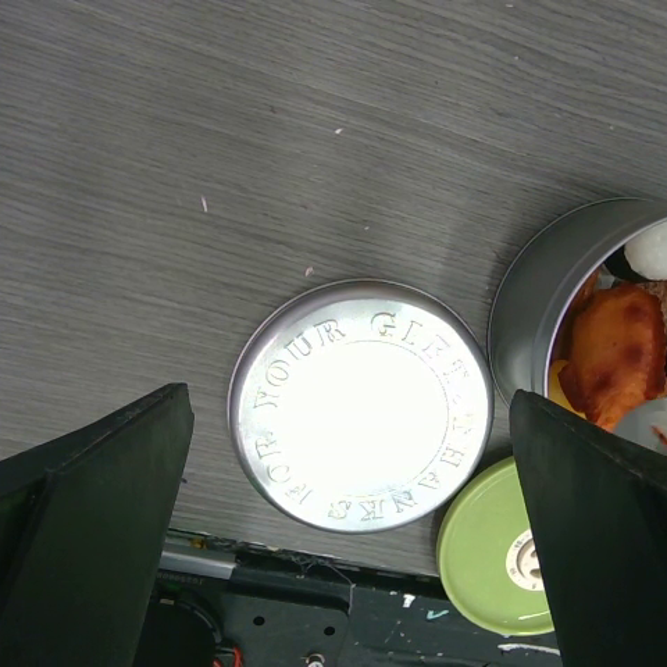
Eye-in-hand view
Prompt: How much more forward travel do the fingers need to be level with the green lid at (488, 563)?
[A] 0.5 in
[B] 0.9 in
Response: [A] 0.5 in

Prompt: am I lined up on the steel lid at (361, 396) to within 1.9 in
[A] No
[B] Yes
Response: [A] No

Prompt: In this picture, the green lid at (488, 563) is left of the gripper or right?
[A] right
[B] left
Response: [A] right

Prompt: Tell me the distance from the viewpoint to the steel lid at (361, 396).
[A] 10.4 in
[B] 5.3 in
Response: [A] 10.4 in

